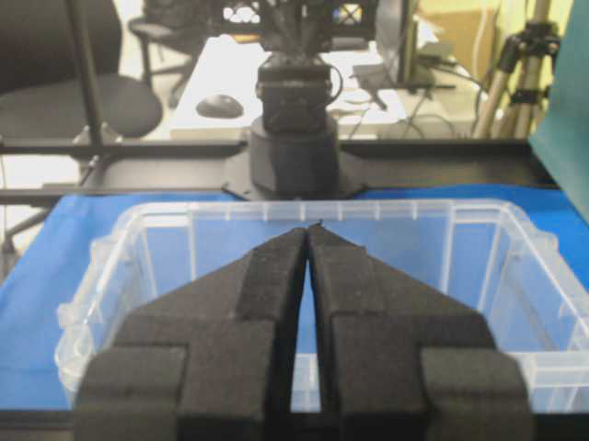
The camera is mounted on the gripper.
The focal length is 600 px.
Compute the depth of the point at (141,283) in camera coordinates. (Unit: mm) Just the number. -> 469
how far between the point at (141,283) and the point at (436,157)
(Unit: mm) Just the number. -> 597
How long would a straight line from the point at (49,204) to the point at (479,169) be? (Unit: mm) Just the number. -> 617
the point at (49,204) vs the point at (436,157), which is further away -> point at (436,157)
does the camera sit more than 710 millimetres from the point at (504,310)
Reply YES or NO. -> NO.
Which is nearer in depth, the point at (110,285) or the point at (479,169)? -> point at (110,285)
